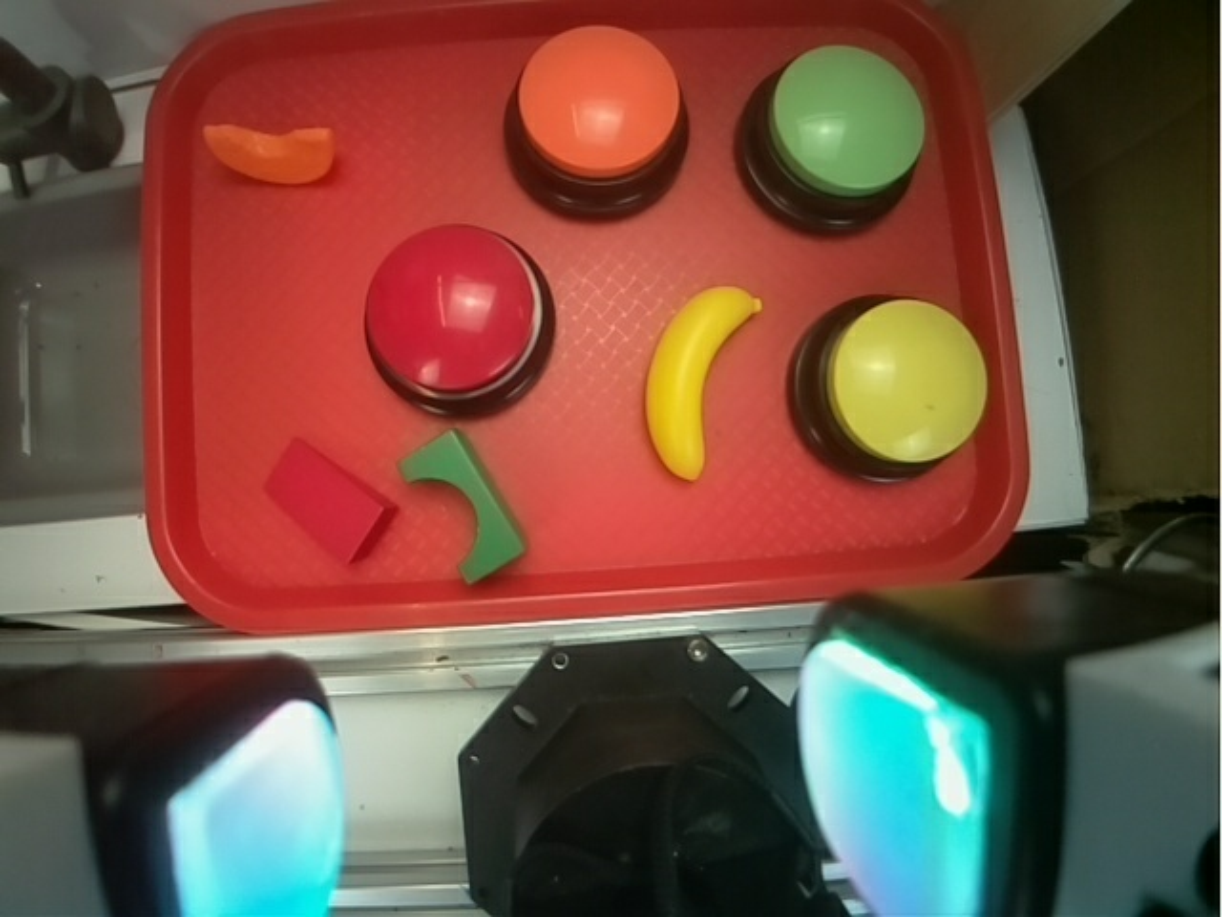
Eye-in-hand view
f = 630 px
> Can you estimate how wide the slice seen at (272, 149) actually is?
2.2 cm
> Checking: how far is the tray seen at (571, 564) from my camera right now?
29.4 cm
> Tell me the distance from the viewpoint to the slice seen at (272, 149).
28.5 cm
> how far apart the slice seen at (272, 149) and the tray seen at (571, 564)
24.0 cm
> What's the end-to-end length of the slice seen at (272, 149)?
5.8 cm
